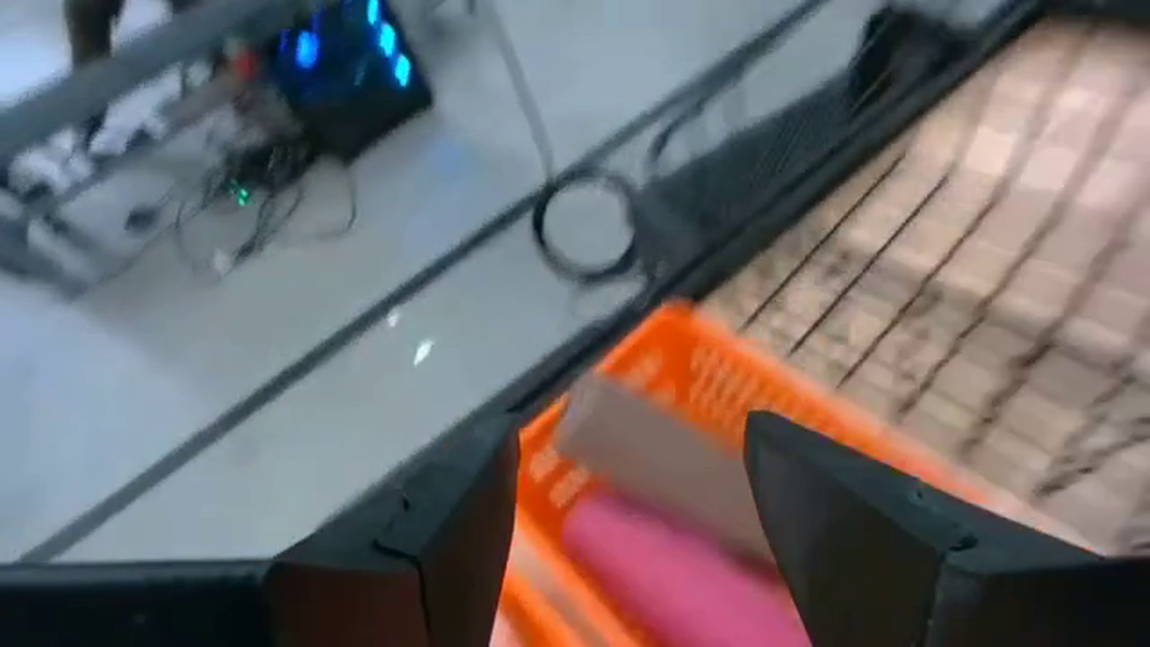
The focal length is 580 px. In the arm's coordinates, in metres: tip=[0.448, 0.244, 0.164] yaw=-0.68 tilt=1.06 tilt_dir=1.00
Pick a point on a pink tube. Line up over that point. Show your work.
Pink tube: at (674, 567)
Going straight down, the gripper lands at: (678, 605)
Offset right in the picture ≈ -0.001 m
Offset up in the picture ≈ 0.012 m
Picture right, in the arm's axes = (cos(yaw), sin(yaw)) = (cos(-0.68), sin(-0.68)) = (0.778, -0.629)
Picture up, in the arm's axes = (-sin(yaw), cos(yaw)) = (0.629, 0.778)
Move = offset right · picture right + offset up · picture up = -0.001 · (0.778, -0.629) + 0.012 · (0.629, 0.778) = (0.007, 0.010) m
Goal = tip + move = (0.448, 0.244) + (0.007, 0.010) = (0.455, 0.254) m
Distance to move = √(0.007² + 0.010²) = 0.012 m
Lined up before the move (within 0.02 m)? 0.012 < 0.02, so yes
